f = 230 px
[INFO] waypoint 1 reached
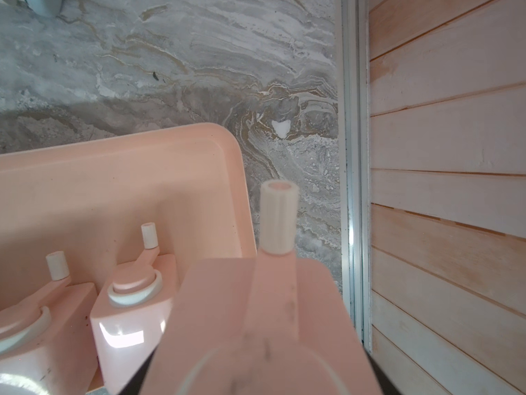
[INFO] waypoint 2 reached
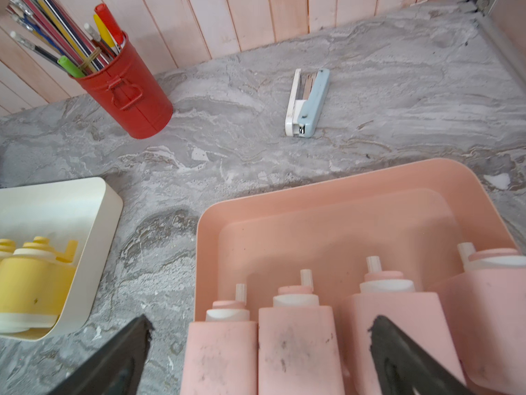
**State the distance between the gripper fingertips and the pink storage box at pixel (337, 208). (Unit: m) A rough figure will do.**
0.19 metres

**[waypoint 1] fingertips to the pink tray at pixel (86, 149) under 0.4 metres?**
yes

